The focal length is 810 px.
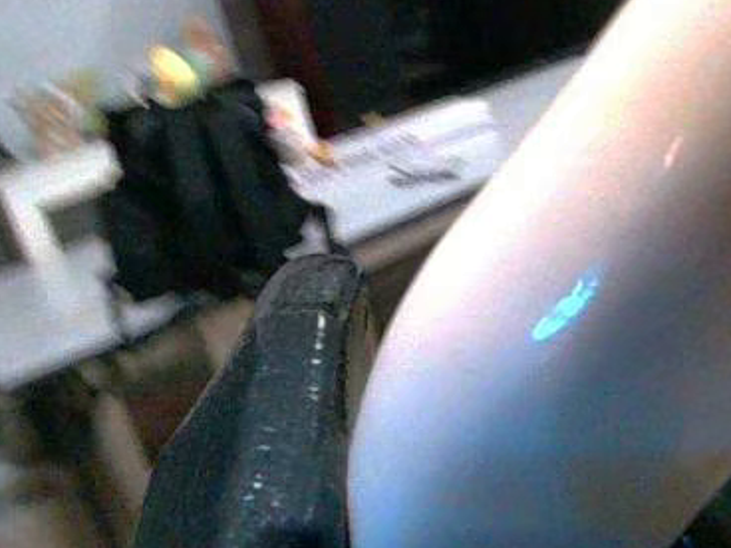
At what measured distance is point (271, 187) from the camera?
1.097 meters

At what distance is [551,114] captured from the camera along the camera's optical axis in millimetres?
69

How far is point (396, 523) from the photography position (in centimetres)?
6.0

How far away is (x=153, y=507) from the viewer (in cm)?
6.1

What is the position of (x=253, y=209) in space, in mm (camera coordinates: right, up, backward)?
(-143, 84, -1025)

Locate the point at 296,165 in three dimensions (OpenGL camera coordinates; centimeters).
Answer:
(-10.1, 16.2, -118.9)

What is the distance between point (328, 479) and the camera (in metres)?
0.061

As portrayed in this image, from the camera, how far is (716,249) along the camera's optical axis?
6.1 cm

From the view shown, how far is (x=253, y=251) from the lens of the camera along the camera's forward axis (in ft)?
3.416

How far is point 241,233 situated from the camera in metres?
1.034

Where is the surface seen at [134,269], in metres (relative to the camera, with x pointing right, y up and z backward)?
(-0.319, 0.008, -1.111)

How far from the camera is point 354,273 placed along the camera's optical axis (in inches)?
3.49
